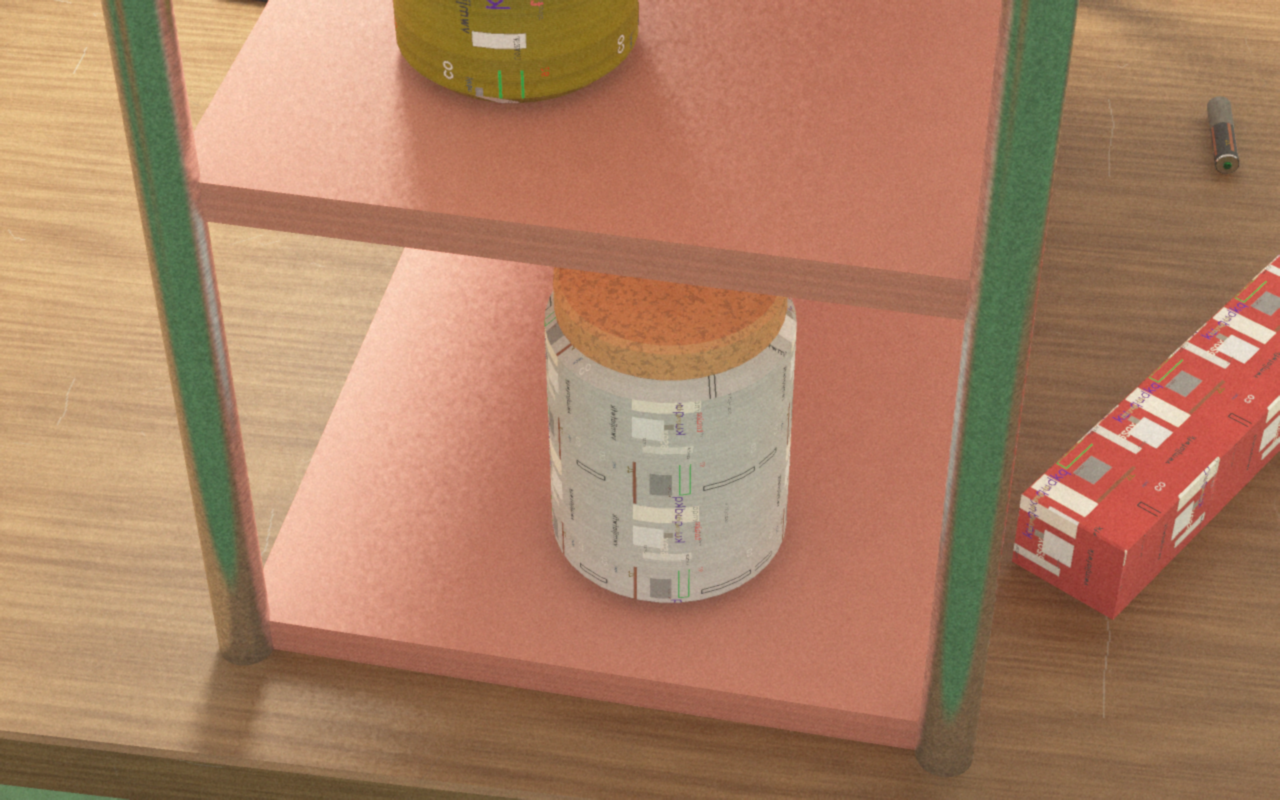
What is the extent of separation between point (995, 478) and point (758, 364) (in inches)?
4.06

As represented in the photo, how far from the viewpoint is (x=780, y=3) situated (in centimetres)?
78.5

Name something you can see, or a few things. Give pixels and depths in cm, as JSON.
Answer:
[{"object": "jar", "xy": [668, 431], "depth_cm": 78.9}]

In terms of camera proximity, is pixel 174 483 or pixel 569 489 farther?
pixel 174 483

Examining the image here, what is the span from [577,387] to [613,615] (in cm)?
9.7

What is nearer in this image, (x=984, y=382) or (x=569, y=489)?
(x=984, y=382)

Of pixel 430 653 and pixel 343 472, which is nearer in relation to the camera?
pixel 430 653

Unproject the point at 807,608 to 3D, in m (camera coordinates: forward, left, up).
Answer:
(0.851, -0.059, -0.073)

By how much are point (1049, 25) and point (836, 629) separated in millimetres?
293

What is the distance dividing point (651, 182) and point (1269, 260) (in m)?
0.395

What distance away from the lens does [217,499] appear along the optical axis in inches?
31.34

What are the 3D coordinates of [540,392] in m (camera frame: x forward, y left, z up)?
(0.934, 0.038, 0.003)

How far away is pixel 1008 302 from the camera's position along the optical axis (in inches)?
26.47

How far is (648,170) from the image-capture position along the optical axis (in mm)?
720

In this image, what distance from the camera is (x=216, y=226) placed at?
103.3 centimetres

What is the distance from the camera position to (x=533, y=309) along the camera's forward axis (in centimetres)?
97.0

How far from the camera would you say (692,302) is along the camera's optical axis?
78.7cm

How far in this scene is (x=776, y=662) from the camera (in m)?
0.832
